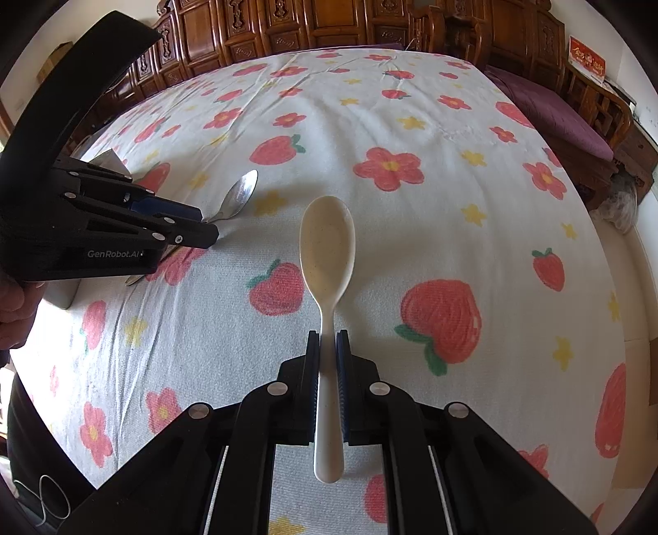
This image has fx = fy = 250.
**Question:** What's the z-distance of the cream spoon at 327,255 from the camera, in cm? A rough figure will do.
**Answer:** 15 cm

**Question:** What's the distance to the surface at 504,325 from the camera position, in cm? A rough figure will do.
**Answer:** 12 cm

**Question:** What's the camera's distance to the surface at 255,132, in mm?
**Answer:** 236 mm

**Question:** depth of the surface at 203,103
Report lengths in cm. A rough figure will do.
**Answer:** 33 cm

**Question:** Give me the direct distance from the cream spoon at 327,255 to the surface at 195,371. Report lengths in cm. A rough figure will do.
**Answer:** 11 cm

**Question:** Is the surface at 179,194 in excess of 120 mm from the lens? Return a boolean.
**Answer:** True

